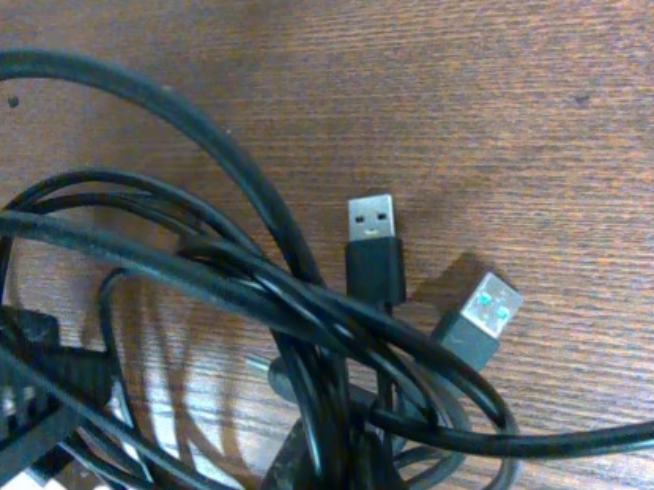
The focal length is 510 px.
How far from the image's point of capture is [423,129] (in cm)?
14.0

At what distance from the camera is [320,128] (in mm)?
151

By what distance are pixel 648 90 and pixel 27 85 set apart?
8.00 inches

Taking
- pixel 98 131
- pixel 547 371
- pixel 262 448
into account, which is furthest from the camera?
pixel 98 131

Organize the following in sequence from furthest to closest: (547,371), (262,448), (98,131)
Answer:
(98,131) → (262,448) → (547,371)

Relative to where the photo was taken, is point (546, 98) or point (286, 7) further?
point (286, 7)

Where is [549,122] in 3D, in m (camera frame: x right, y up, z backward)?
(0.057, 0.031, -0.129)

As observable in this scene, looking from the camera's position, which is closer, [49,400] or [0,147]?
[49,400]

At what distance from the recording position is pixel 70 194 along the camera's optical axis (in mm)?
180

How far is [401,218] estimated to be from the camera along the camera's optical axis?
14.1 cm

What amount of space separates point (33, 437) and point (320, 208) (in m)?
0.095

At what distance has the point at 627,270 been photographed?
0.120 m

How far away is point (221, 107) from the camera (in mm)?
163

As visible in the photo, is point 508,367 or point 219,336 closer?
point 508,367

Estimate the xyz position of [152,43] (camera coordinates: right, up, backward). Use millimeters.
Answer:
(-58, 68, -174)

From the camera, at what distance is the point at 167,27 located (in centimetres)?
17.2

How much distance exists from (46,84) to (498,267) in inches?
6.71

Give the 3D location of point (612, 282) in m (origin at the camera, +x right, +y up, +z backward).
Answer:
(0.069, -0.009, -0.121)

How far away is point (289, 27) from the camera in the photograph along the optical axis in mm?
157

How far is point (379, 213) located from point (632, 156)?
6.4 cm

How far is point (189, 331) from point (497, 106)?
11.3cm

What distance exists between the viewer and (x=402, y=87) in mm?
143

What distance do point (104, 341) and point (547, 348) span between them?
137 millimetres
